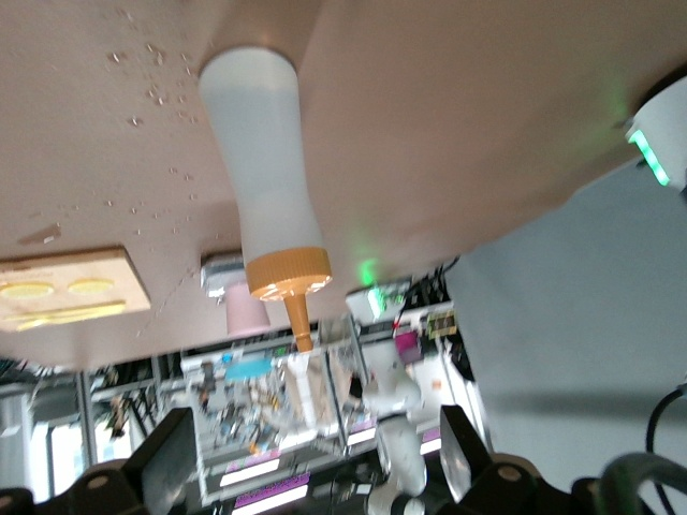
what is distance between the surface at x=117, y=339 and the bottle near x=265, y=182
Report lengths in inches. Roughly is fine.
approximately 44 inches
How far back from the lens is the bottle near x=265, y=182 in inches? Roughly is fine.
approximately 11 inches
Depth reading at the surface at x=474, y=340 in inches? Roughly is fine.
approximately 85 inches
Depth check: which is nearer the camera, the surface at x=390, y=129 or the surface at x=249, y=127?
the surface at x=249, y=127
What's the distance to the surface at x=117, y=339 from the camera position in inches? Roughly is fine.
approximately 46 inches
